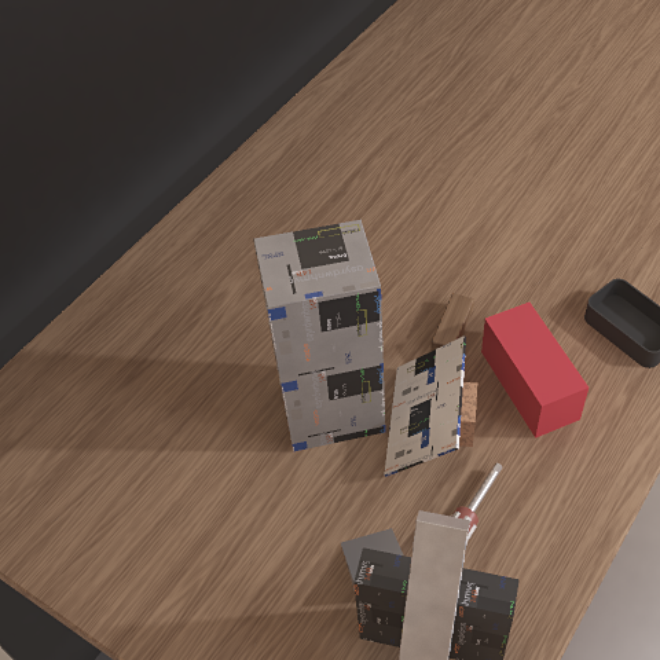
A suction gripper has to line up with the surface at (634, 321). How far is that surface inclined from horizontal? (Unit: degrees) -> ~0 deg
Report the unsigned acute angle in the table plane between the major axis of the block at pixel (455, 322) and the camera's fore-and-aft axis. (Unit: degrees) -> ~27 deg
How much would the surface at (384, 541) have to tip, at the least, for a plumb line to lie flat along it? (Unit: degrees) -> ~63 deg
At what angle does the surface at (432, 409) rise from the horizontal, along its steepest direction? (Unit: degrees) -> ~43 deg
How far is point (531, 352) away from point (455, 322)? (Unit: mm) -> ~112 millimetres
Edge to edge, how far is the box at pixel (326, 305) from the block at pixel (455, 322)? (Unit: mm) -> ~74 millimetres
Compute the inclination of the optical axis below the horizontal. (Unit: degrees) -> ~52 deg
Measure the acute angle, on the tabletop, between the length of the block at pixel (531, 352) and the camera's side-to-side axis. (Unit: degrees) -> ~68 deg
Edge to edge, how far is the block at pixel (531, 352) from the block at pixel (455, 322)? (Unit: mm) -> ~27 millimetres
